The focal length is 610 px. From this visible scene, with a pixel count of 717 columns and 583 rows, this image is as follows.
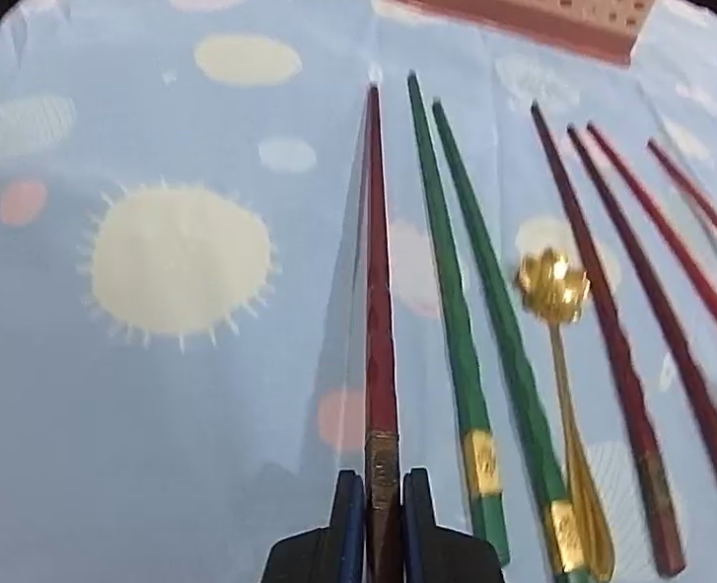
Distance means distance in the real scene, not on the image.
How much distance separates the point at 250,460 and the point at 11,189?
0.14m

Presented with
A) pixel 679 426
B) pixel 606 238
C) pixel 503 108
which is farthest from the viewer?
pixel 503 108

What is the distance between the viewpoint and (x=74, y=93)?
0.25m

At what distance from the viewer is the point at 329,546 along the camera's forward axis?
9.0 cm

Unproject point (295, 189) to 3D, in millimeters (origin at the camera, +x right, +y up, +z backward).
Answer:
(-24, 38, -227)

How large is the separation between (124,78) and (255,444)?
0.630 ft

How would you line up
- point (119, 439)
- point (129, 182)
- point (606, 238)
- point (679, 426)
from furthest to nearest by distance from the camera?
1. point (606, 238)
2. point (129, 182)
3. point (679, 426)
4. point (119, 439)

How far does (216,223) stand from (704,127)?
320 mm

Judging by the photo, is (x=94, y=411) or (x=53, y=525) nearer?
(x=53, y=525)

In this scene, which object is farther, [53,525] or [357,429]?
[357,429]

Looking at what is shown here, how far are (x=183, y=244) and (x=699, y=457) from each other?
0.19 m

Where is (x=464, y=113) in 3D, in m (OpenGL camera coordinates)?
(0.051, 0.087, -0.285)

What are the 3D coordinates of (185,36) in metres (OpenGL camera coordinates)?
(-0.091, 0.134, -0.290)

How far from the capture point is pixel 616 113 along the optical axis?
32.2 cm

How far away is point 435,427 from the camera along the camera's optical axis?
171 millimetres

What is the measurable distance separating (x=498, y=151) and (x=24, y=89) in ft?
0.74

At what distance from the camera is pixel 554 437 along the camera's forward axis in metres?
0.18

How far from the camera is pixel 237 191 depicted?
219 millimetres

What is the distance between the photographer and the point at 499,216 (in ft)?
0.78

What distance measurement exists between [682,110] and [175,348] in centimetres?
35.3

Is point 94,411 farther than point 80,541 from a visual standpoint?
Yes

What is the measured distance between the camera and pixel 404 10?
34.8cm

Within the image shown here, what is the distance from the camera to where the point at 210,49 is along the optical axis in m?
0.28
